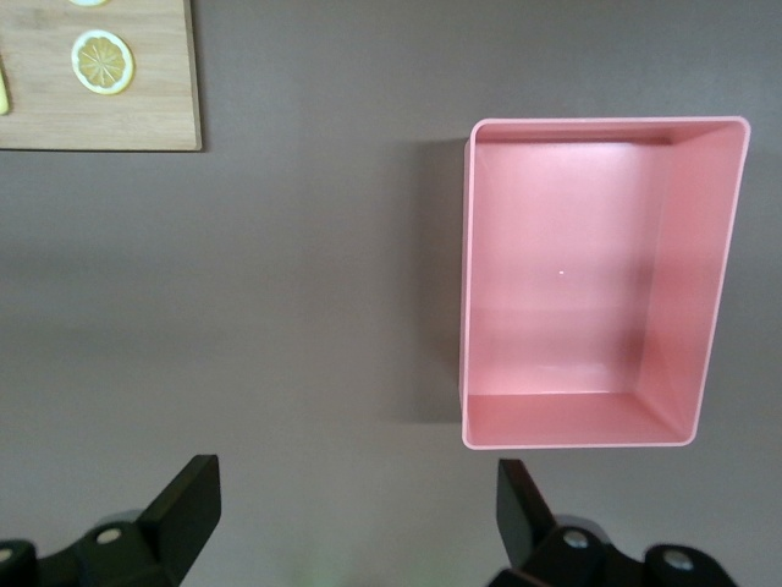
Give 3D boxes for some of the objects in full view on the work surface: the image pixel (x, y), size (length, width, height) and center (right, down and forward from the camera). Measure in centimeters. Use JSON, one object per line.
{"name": "pink plastic bin", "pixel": [595, 257], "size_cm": [31.9, 24.4, 9.4], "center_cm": [19.0, -1.0, 49.1]}

